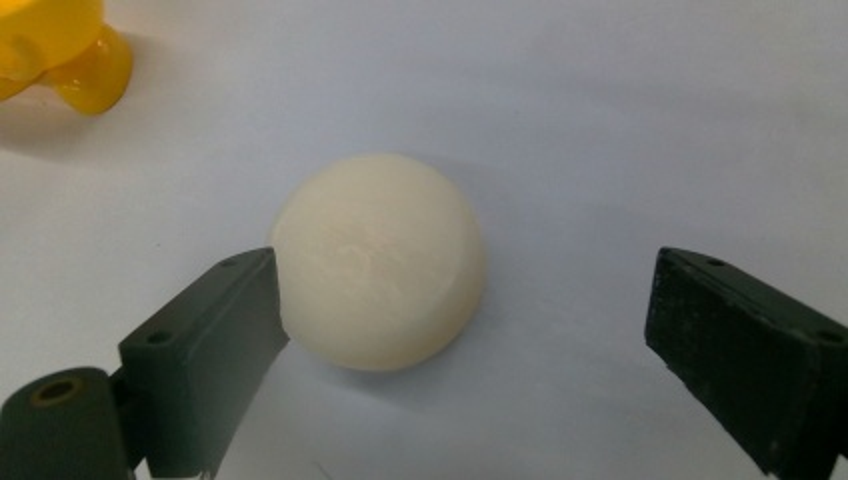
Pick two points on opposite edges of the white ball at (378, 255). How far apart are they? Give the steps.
True size ≈ 6.5 cm
Edges: (365, 157), (394, 369)
Apparent size = √((394 - 365)² + (369 - 157)²) = 214 px
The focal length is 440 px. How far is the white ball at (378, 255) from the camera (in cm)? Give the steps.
Depth = focal length × true size / apparent size = 440 × 6.5 / 214 = 13.4 cm
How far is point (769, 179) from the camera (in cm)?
15.5
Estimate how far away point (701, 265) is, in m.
0.084
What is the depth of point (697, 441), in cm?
13.0
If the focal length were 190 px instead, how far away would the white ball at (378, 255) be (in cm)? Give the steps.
Depth = focal length × true size / apparent size = 190 × 6.5 / 214 = 5.8 cm
